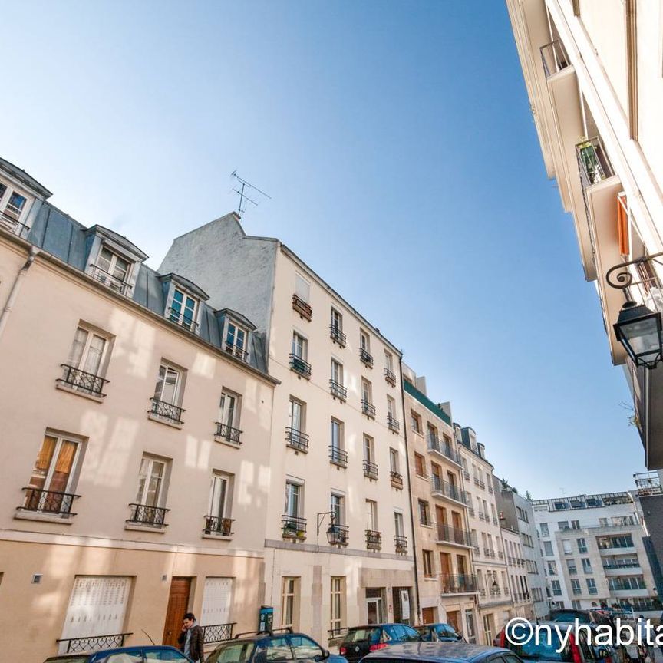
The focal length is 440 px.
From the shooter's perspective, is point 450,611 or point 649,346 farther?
point 450,611

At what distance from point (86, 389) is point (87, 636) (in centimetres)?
533

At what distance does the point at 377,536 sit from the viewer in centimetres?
2009

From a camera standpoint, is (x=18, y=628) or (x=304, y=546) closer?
(x=18, y=628)

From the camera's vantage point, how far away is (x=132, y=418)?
38.4ft

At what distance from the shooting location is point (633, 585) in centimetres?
6062

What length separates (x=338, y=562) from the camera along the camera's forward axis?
17.1 meters

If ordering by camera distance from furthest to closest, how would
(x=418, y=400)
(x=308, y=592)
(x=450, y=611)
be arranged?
(x=418, y=400), (x=450, y=611), (x=308, y=592)

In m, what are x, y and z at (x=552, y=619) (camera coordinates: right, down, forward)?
(6.91, 9.03, 13.92)

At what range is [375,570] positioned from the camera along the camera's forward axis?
1912cm

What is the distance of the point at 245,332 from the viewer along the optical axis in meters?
16.7

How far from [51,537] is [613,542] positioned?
250 feet

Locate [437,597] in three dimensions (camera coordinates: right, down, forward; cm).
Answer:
(558, 1396, 2333)

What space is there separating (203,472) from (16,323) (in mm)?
6289

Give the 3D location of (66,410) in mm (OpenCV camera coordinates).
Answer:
(-6180, 1833, 10359)

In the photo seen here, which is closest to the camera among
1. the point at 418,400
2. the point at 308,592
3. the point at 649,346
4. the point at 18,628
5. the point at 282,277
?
the point at 649,346

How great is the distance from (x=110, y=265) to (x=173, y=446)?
5499 mm

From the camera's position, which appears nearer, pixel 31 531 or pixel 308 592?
pixel 31 531

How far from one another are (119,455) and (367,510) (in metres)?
12.6

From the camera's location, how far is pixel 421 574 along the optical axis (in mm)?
22438

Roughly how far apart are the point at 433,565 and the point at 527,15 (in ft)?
79.6

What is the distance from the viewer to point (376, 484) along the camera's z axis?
21234 mm

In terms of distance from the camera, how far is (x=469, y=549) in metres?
28.9
